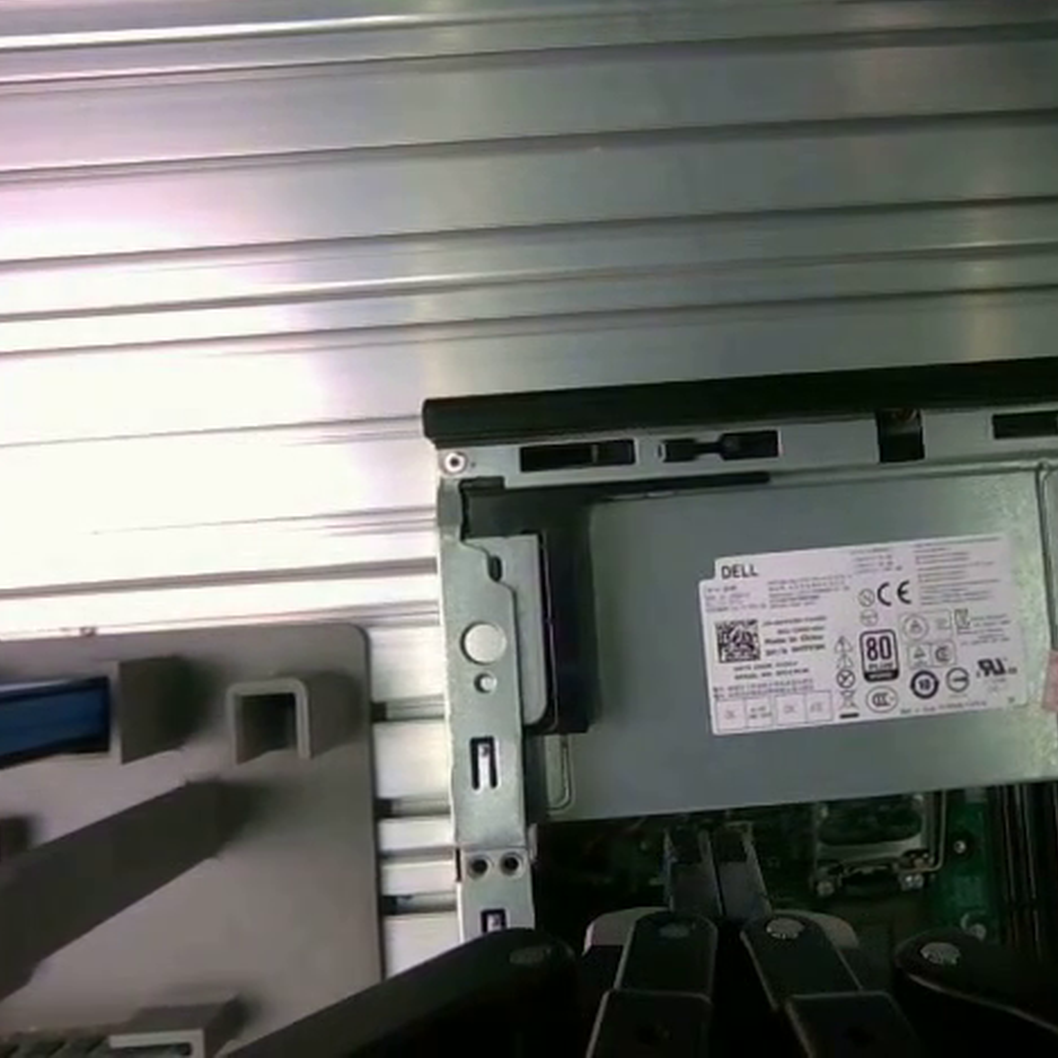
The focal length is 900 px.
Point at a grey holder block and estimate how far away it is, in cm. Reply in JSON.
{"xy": [276, 713], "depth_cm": 34.7}
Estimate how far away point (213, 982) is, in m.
0.359
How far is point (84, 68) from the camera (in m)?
0.386
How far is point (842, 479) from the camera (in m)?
0.218
